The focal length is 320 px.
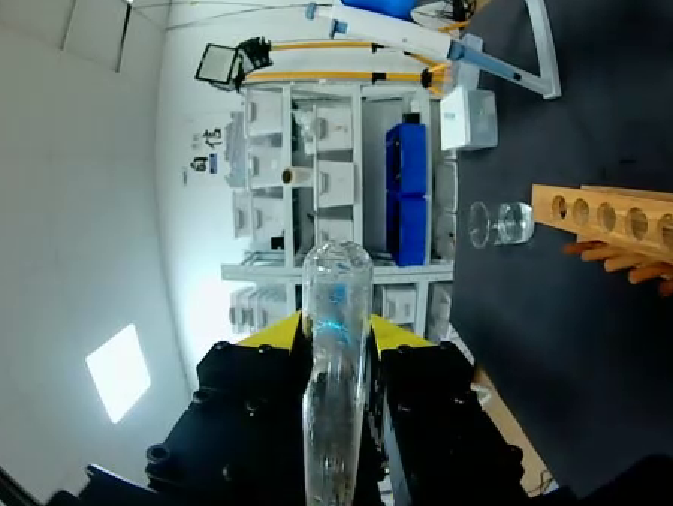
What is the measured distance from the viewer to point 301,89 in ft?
5.878

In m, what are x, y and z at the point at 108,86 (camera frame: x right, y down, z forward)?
(-1.599, -1.075, 1.528)

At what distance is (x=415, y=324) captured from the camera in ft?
6.735

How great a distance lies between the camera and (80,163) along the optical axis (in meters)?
1.436

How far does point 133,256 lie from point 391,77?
224.9 centimetres

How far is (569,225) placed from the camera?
0.205m

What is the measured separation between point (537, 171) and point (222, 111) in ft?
7.881

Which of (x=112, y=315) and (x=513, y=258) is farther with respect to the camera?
(x=112, y=315)

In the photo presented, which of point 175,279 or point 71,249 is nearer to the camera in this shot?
point 71,249

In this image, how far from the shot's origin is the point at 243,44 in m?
1.552

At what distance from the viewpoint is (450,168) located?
6.567ft

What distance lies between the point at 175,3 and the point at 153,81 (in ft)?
2.695

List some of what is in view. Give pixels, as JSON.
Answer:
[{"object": "squat glass beaker", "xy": [498, 223]}]

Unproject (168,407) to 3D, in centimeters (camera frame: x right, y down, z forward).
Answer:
(-160.6, 157.7, 250.2)

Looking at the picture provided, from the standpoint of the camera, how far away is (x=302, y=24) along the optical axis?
6.524 feet

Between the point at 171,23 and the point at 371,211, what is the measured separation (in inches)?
97.48

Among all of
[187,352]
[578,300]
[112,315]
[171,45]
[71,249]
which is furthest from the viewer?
[187,352]

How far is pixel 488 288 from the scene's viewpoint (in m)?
0.549
